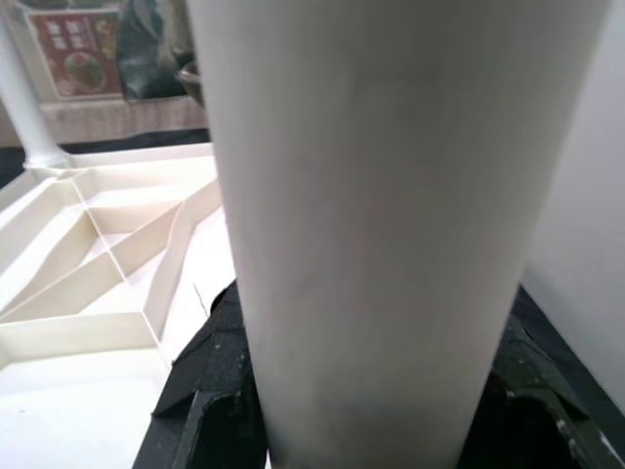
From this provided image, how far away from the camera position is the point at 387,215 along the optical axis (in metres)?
0.045

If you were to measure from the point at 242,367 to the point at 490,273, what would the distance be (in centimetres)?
3.9

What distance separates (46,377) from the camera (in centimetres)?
24.1

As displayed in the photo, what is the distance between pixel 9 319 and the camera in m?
0.263

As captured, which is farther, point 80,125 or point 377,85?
point 80,125

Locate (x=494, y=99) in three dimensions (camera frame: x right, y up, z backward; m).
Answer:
(0.018, 0.013, -0.039)

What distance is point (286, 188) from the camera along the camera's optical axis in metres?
0.046

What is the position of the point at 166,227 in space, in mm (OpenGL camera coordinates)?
(-132, 3, -356)

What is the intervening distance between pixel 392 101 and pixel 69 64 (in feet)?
3.255

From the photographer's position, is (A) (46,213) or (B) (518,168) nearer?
(B) (518,168)

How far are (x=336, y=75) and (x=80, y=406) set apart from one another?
25.8cm

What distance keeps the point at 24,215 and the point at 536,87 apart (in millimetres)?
472

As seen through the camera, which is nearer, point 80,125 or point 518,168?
point 518,168

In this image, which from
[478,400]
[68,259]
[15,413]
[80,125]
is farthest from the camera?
[80,125]

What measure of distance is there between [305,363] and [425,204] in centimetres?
2.6

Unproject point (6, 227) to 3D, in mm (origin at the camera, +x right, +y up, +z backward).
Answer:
(-298, 3, -382)

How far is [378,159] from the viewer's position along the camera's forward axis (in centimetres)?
4.2

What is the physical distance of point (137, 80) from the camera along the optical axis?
0.827 meters

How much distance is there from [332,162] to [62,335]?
274 millimetres

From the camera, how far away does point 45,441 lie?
0.693 feet

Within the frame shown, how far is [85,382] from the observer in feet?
0.775

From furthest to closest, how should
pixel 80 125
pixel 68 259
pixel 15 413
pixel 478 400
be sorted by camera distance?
pixel 80 125 > pixel 68 259 > pixel 15 413 > pixel 478 400

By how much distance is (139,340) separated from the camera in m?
0.252
